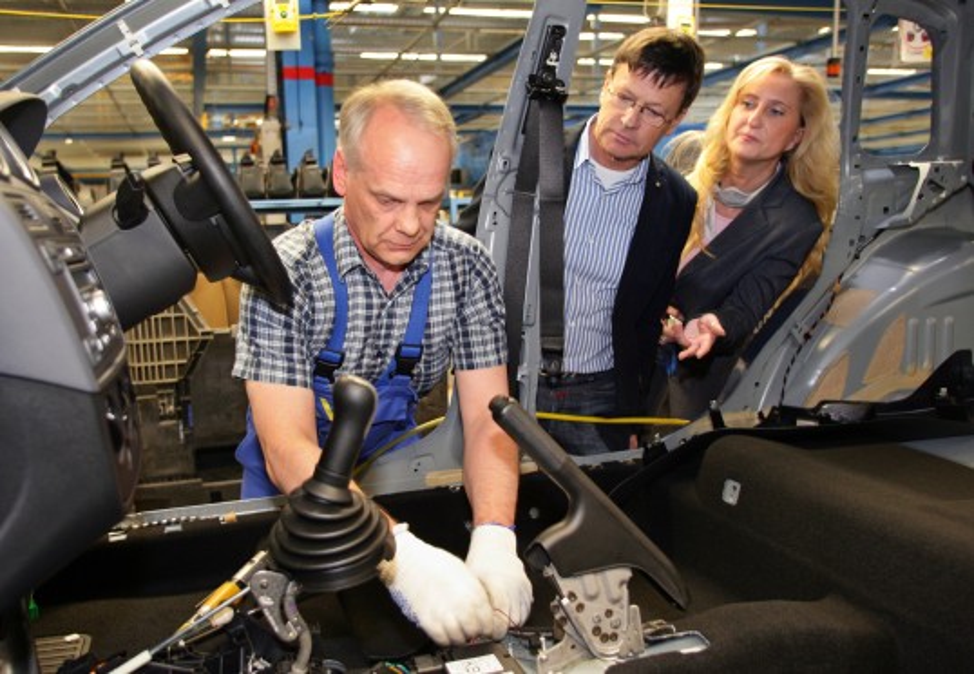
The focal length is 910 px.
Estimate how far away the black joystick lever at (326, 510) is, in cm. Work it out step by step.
Endpoints: (375, 390), (294, 579)
Real size ≈ 24.5 cm
Apparent size = √((375 - 294)² + (579 - 390)²) = 206 px
Distance from the camera = focal length × real size / apparent size = 910 × 24.5 / 206 = 108.2 cm
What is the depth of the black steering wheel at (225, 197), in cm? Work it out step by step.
Endpoints: (141, 59), (288, 310)
Real size ≈ 36.3 cm
Apparent size = √((288 - 141)² + (310 - 59)²) = 291 px
Distance from the camera = focal length × real size / apparent size = 910 × 36.3 / 291 = 113.5 cm
